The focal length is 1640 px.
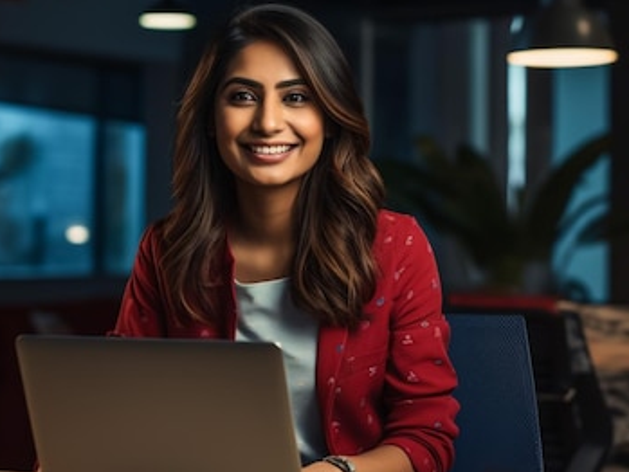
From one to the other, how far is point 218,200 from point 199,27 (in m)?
11.6

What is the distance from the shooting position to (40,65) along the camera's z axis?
1331cm

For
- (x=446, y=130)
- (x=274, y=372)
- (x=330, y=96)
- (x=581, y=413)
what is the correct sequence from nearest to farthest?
(x=274, y=372) < (x=330, y=96) < (x=581, y=413) < (x=446, y=130)

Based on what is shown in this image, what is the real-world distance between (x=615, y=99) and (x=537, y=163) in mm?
1734

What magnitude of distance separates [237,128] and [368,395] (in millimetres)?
428

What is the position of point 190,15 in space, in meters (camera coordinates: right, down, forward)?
(-0.65, -1.16, 8.63)

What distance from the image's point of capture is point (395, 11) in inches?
461

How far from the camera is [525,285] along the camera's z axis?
10.4 metres

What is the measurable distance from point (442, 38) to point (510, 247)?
2650 millimetres

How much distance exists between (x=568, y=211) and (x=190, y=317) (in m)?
8.89

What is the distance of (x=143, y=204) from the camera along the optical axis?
1442 cm

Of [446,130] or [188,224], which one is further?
[446,130]

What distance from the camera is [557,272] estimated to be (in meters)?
10.9

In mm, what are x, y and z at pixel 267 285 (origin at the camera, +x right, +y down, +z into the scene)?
(-69, 73, 2421)

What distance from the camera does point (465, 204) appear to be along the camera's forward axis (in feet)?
33.2

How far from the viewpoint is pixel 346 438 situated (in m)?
2.38

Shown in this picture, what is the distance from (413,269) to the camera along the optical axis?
7.97 ft

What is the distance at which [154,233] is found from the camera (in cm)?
254

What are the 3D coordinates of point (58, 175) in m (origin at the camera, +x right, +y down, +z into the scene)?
(-2.13, -0.50, 13.69)

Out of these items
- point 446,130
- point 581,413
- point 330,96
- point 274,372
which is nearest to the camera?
point 274,372

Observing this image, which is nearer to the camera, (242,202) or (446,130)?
(242,202)

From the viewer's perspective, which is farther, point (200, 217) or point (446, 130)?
point (446, 130)

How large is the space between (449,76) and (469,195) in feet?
7.80
